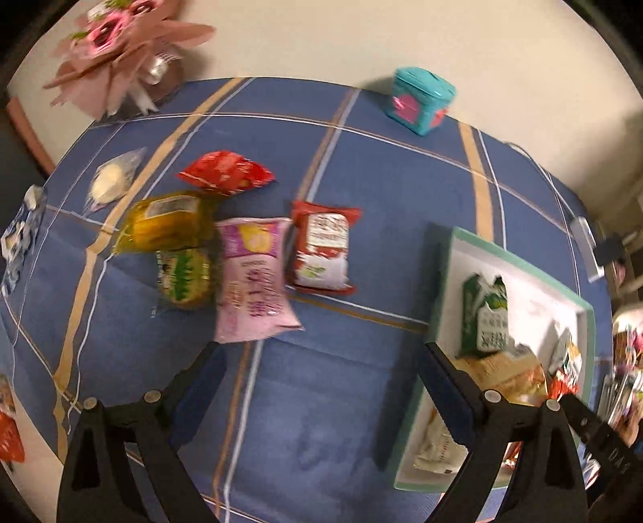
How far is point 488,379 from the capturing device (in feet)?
0.463

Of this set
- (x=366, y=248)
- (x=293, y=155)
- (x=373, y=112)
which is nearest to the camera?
(x=366, y=248)

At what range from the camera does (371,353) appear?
0.608 feet

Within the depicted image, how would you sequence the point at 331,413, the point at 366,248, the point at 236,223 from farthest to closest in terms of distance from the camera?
the point at 366,248 > the point at 236,223 > the point at 331,413

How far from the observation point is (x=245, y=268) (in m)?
0.168

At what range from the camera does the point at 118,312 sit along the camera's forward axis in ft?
0.588

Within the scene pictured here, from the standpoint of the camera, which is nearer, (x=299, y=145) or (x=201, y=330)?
(x=201, y=330)

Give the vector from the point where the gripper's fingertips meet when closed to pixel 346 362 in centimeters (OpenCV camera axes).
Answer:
(2.0, 3.2, 5.2)

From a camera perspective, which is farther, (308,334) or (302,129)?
(302,129)

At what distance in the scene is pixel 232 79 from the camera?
0.342 metres

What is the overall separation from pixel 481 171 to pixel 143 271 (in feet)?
1.425

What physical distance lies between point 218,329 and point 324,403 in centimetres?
9.5

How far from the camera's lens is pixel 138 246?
0.596ft

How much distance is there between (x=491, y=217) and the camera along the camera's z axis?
24.4cm

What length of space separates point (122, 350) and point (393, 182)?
12.80 inches

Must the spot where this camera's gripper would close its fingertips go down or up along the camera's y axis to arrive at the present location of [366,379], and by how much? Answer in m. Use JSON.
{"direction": "down", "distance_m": 0.046}

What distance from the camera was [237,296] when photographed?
161 millimetres

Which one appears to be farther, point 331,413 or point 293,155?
point 293,155

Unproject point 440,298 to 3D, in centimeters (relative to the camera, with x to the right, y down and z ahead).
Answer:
(9.8, 1.8, 18.3)

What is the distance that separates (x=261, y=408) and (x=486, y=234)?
0.288 meters

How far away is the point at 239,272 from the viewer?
0.167 m

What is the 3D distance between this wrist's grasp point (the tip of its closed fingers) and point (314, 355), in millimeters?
59

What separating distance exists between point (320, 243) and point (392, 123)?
0.797 feet

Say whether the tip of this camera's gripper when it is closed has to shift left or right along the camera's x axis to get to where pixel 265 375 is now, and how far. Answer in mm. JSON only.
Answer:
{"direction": "left", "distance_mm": 42}

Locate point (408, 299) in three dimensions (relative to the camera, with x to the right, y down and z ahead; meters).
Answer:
(0.076, 0.021, 0.203)

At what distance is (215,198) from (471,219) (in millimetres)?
273

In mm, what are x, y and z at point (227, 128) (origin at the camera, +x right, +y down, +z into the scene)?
(-126, -200, 274)
